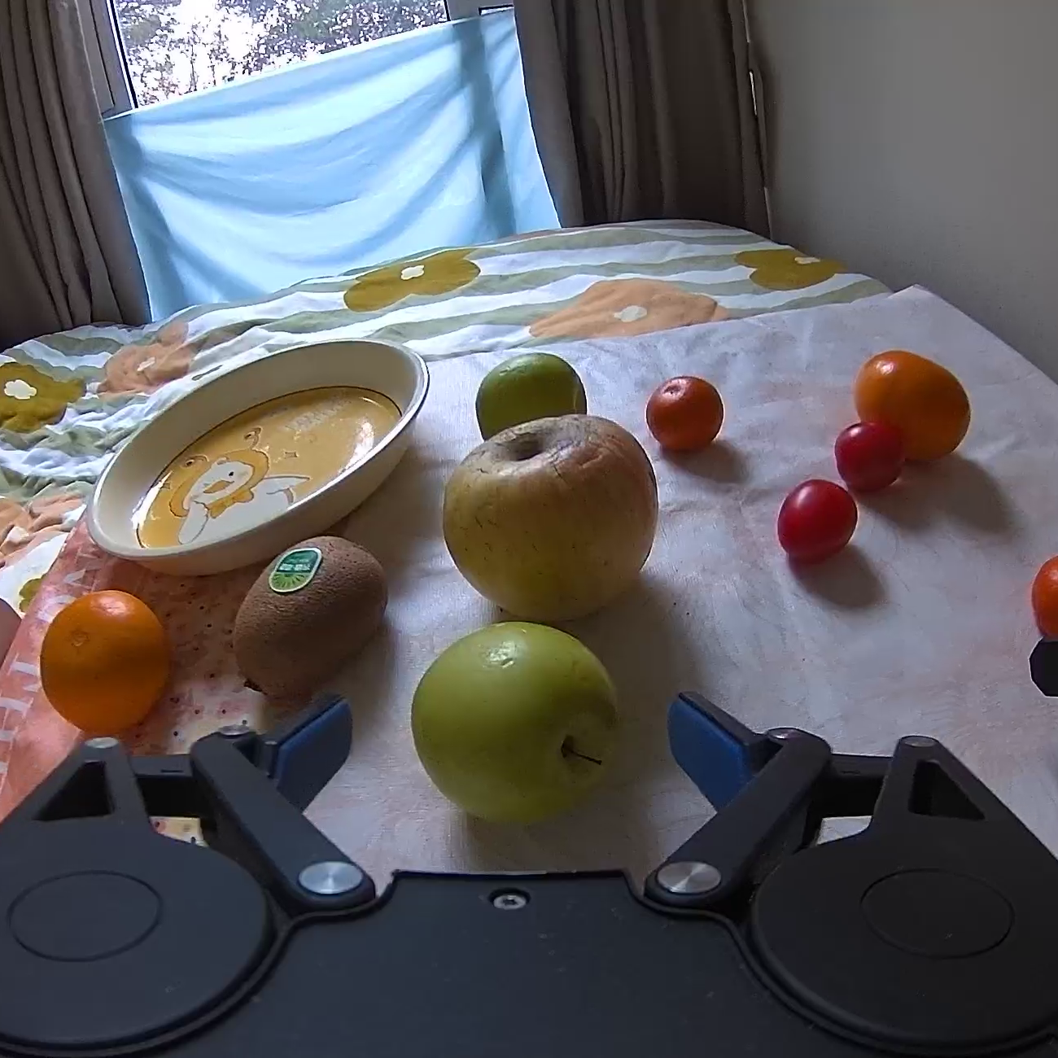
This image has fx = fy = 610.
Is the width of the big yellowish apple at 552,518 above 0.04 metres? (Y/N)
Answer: Y
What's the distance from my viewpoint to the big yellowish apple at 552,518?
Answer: It's 17.8 centimetres away.
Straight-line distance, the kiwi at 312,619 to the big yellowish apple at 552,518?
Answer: Estimated: 8.6 centimetres.
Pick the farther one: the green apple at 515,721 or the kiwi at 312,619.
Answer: That's the kiwi.
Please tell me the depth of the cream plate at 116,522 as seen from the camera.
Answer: It's about 27.8 centimetres away.
